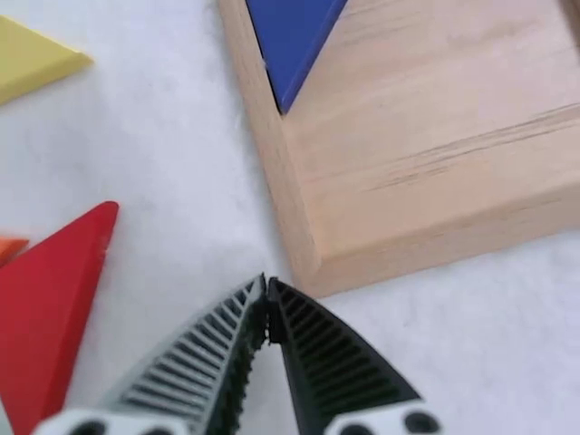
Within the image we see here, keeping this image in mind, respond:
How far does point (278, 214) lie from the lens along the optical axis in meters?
0.133

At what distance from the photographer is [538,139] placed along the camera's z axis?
4.99 inches

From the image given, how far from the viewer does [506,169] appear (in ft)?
0.417

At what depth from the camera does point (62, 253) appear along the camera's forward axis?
14.5 cm

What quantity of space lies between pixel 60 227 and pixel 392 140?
0.126 meters

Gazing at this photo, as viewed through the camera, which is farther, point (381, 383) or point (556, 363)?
point (556, 363)

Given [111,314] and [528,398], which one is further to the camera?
[111,314]

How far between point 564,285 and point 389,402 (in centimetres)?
7.7

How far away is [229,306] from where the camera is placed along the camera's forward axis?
0.362 feet

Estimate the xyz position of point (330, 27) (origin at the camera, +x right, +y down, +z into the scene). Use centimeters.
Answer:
(1.4, -6.5, 14.0)

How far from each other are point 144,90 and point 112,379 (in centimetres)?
10.6

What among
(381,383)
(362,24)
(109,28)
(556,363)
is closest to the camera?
(381,383)

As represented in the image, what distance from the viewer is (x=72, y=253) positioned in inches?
5.70

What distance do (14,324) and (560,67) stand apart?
7.95 inches

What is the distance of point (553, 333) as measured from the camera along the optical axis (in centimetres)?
12.2

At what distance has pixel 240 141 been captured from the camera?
147 mm

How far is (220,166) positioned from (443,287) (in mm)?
86

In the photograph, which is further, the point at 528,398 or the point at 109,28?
the point at 109,28

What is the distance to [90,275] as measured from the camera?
14.6 cm

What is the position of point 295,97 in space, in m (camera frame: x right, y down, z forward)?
(0.002, -0.042, 0.141)

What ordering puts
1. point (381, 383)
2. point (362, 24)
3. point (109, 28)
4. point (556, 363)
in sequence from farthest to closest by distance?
point (109, 28), point (362, 24), point (556, 363), point (381, 383)

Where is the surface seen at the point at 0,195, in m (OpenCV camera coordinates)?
(-0.115, -0.009, 0.163)

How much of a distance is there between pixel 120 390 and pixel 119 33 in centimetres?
13.7
